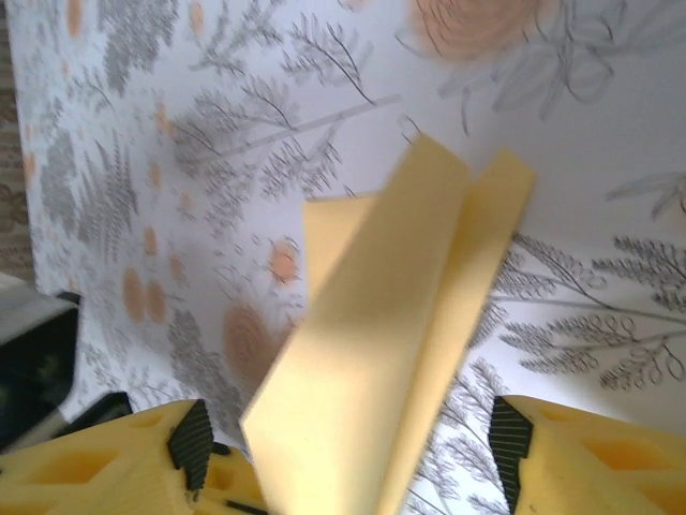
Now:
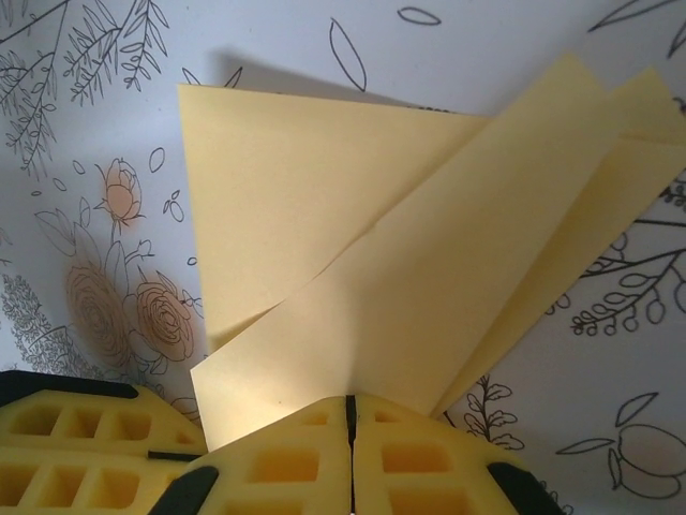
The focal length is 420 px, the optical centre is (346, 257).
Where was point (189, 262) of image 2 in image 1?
hidden
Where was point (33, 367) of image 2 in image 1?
[181, 384]
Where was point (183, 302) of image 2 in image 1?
hidden
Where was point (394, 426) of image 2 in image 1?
moved
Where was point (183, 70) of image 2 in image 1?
[345, 188]
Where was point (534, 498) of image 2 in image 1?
on the gripper
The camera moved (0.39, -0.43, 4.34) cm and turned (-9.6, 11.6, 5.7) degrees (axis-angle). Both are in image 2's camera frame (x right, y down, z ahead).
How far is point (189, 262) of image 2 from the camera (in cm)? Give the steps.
Match in image 1: hidden, so can't triangulate
Estimated depth ≈ 11.2 cm
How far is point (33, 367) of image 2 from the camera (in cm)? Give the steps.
Match in image 1: (181, 384)
Lens distortion: small
Corrected for the turn = (181, 384) rotated by (9.6, -11.6, -5.7) degrees = (94, 340)
Shift in x = 94 - 33 = 61 px
Pixels from centre = 94 - 346 = -252 px
Depth = (focal length * move right - pixels from centre * move ahead) / shift = (420 * 0.39 - (-252) * 4.34) / 61 = (163.8 - (-1093.68)) / 61 = 1257.48 / 61 = 20.6 cm
